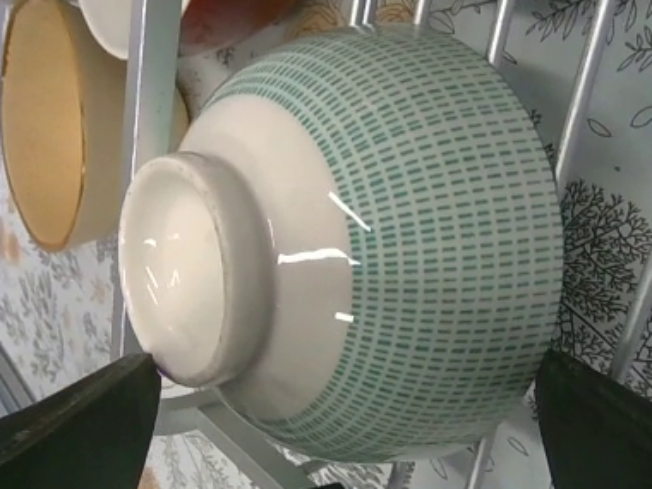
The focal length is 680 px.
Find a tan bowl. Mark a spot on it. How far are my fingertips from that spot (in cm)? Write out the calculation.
Where the fingertips would meet: at (346, 368), depth ≈ 14.9 cm
Tan bowl: at (48, 50), depth ≈ 31.3 cm
Forward = object depth − fingertip depth = 31.3 − 14.9 = 16.4 cm
Right of the fingertips ≈ -14.1 cm
Down from the fingertips ≈ -12.7 cm
Total distance = √(forward² + right² + down²) = √(16.4² + (-14.1)² + (-12.7)²) = 25.1 cm
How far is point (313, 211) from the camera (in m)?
0.126
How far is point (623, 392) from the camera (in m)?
0.115
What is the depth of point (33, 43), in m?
0.314
